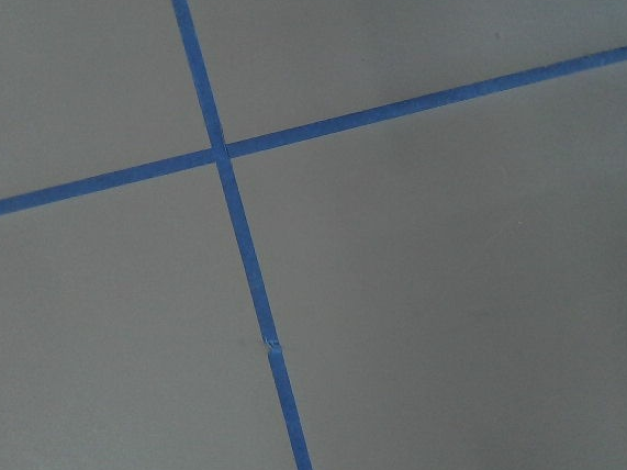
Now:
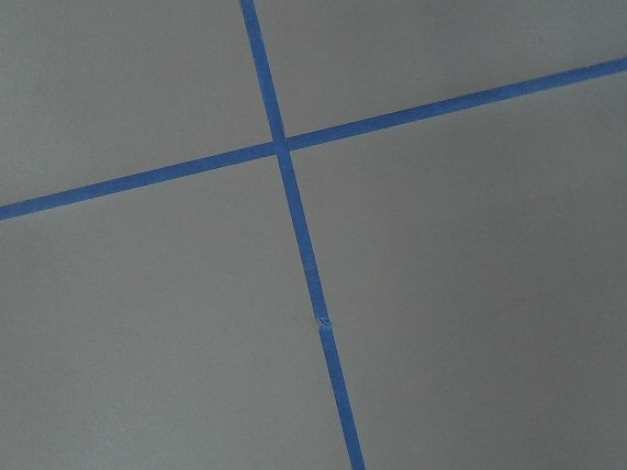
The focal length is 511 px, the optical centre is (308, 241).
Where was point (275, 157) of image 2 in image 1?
[214, 165]
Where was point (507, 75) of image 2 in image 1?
[463, 75]
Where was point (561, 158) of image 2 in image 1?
[521, 163]
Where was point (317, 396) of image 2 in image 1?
[268, 427]
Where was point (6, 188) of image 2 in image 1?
out of view
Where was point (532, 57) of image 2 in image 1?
[488, 56]
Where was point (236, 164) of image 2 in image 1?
[171, 173]
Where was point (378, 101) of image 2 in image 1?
[326, 103]
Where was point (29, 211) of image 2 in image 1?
out of view
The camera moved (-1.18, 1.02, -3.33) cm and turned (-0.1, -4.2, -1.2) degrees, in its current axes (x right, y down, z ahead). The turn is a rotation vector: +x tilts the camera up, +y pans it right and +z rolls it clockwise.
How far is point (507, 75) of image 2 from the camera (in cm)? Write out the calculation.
Same point in image 1: (463, 75)
Lens distortion: small
With the camera's turn undone = (463, 75) rotated by (0.1, 4.2, 1.2) degrees = (509, 73)
Shift in x = 509 - 507 = 2 px, too small to triangulate
Estimated depth: about 38.1 cm
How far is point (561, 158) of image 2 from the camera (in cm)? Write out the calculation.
Same point in image 1: (521, 163)
Lens distortion: small
With the camera's turn undone = (521, 163) rotated by (0.1, 4.2, 1.2) degrees = (568, 164)
Shift in x = 568 - 561 = 7 px, too small to triangulate
Estimated depth: about 38.3 cm
